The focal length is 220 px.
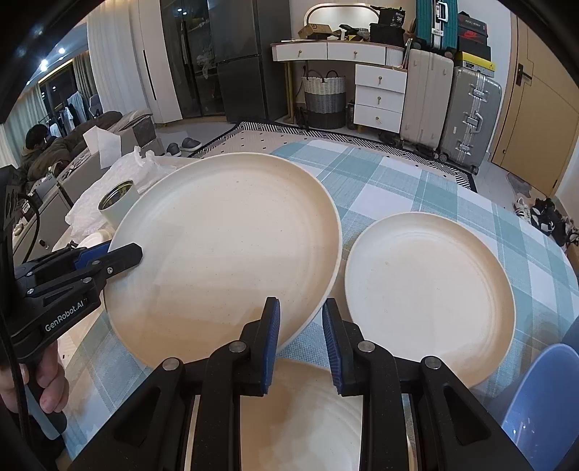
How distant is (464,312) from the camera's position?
0.630 feet

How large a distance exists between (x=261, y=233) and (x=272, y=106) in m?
2.100

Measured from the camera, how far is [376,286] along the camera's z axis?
0.728 ft

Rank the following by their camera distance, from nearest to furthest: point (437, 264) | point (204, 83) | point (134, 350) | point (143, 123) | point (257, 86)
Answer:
point (134, 350) → point (437, 264) → point (143, 123) → point (257, 86) → point (204, 83)

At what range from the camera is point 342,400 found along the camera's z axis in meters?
0.141

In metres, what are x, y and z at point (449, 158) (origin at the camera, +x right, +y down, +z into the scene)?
(1.176, -0.720, 1.346)

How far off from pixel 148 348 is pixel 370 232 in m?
0.238

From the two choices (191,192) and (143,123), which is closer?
(191,192)

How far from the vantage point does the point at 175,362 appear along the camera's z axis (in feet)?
0.205

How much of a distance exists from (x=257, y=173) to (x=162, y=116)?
354.3cm

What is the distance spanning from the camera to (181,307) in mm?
152

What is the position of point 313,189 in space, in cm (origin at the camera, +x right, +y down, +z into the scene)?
(1.2, -5.0, 17.6)

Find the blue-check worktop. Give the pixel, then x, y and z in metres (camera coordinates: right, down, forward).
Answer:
(415,182), at (0.208, -0.123, 0.347)

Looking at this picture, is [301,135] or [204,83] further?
[204,83]

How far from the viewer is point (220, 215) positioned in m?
0.193

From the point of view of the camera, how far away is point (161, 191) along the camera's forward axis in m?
0.190

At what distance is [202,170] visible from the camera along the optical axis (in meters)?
0.203

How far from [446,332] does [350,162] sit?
328mm
